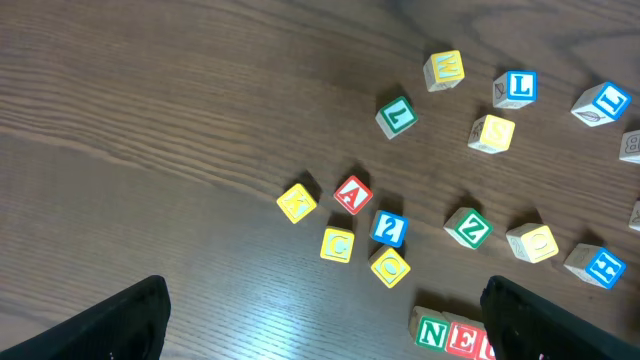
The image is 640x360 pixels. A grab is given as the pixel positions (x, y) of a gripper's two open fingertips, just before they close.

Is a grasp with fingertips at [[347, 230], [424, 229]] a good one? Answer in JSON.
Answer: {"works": false, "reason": "blocked"}

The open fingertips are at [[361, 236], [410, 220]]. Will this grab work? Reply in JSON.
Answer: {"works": true}

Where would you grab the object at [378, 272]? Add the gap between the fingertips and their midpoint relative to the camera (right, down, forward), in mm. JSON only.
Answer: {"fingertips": [[384, 287], [387, 204]], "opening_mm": 87, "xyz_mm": [67, 70, 345]}

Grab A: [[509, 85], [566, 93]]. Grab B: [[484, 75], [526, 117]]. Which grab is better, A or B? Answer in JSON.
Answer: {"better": "B", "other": "finger_hits_object"}

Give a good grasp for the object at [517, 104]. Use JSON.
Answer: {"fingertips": [[478, 92], [539, 98]]}

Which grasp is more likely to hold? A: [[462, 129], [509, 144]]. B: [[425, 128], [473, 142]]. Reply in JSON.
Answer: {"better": "A", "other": "finger_hits_object"}

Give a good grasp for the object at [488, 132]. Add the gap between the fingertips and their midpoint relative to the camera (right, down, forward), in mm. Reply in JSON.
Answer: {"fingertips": [[460, 112], [511, 161]], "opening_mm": 76, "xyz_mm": [176, -47, 349]}

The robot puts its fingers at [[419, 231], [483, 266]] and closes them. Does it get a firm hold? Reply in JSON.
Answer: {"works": false, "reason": "slips"}

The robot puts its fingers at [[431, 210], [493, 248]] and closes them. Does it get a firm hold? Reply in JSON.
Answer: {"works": true}

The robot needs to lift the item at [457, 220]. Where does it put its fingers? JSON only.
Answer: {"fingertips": [[438, 235], [490, 220]]}

